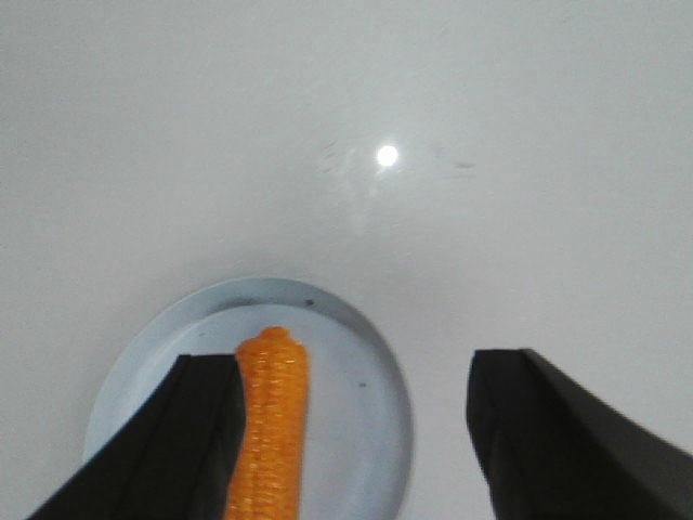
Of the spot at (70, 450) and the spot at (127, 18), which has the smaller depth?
the spot at (70, 450)
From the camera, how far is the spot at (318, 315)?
32.0 cm
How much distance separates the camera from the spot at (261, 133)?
36.7 cm
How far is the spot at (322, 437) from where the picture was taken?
30.2 cm
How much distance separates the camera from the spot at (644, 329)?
31.4 cm
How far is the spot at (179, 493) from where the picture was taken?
7.4 cm
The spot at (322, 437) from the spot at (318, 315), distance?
6.8 cm
